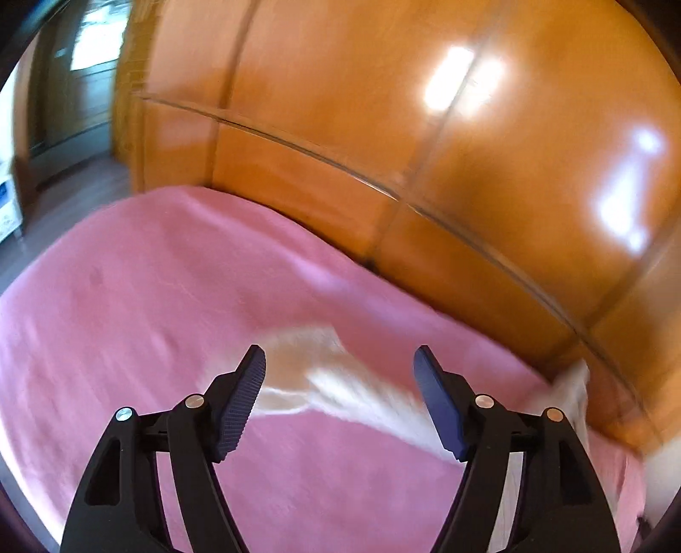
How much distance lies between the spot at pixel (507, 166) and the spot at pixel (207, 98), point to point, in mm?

480mm

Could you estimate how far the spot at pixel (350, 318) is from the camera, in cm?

28.6cm

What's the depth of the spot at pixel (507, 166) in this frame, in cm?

24.3cm

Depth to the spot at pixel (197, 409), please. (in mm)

65mm

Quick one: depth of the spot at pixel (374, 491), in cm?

16.2cm

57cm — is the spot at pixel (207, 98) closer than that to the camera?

yes

